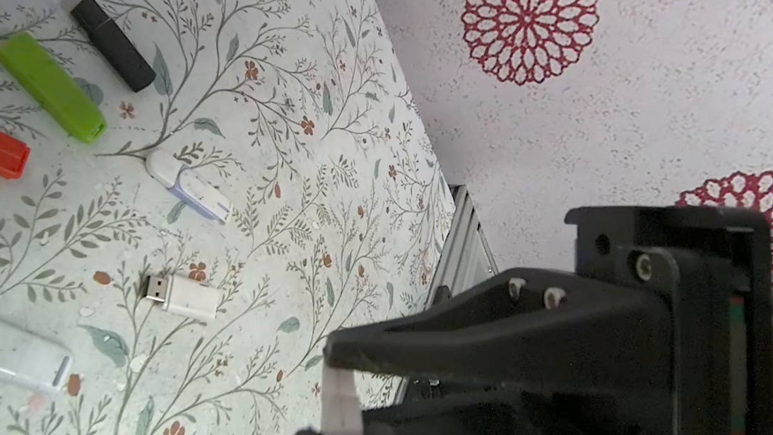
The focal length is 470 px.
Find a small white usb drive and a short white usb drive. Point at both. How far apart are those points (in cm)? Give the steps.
Small white usb drive: pixel (186, 298), depth ≈ 27.4 cm
Short white usb drive: pixel (168, 167), depth ≈ 28.0 cm
Gap across the image ≈ 7.2 cm
Depth gap = 28.0 − 27.4 = 0.6 cm
Total distance = √(gap across the image² + depth gap²) = √(7.2² + 0.6²) = 7.2 cm
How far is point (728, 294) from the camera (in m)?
0.11
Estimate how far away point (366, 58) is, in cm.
54.6
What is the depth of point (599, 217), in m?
0.15
